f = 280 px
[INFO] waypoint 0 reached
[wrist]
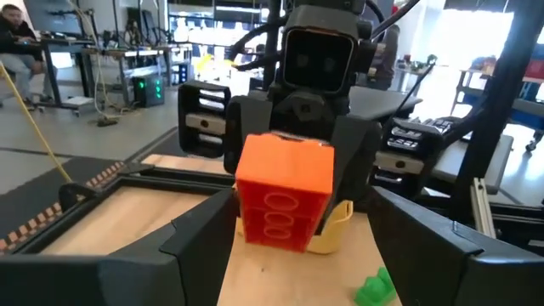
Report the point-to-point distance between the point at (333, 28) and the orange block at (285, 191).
12.8 cm.

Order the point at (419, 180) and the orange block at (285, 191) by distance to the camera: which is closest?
The orange block at (285, 191).

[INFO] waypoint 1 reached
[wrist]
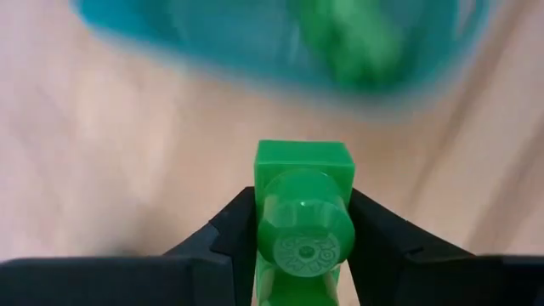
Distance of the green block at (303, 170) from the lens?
8.2 cm.

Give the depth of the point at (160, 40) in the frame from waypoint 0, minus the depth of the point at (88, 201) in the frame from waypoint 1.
429.9 cm.

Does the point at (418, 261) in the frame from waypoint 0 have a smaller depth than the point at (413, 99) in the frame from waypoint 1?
Yes.

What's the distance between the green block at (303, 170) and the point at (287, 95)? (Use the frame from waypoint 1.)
12.2 cm.

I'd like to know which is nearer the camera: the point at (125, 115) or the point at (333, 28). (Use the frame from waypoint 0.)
The point at (333, 28).

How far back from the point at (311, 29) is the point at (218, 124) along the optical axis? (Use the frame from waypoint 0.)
2.7 cm.

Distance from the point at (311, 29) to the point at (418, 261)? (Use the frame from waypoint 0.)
15.0 cm.

